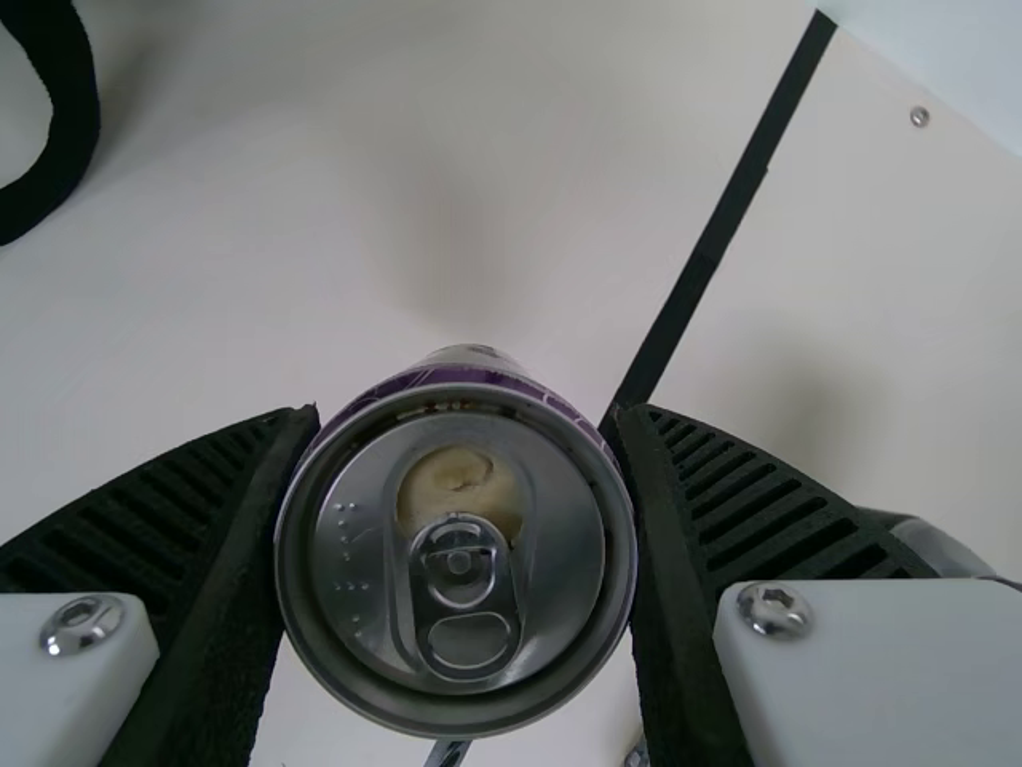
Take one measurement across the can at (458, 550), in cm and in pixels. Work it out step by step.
True size ≈ 5.6 cm
Endpoints: (324, 685), (587, 422)
Size in the image = √((587 - 324)² + (685 - 422)²) = 372 px
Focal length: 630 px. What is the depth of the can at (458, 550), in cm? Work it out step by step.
Depth = focal length × true size / size in the image = 630 × 5.6 / 372 = 9.5 cm
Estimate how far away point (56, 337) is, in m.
0.313
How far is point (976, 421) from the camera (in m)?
0.413
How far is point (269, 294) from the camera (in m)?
0.333
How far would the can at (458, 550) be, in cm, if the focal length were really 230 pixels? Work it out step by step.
Depth = focal length × true size / size in the image = 230 × 5.6 / 372 = 3.5 cm
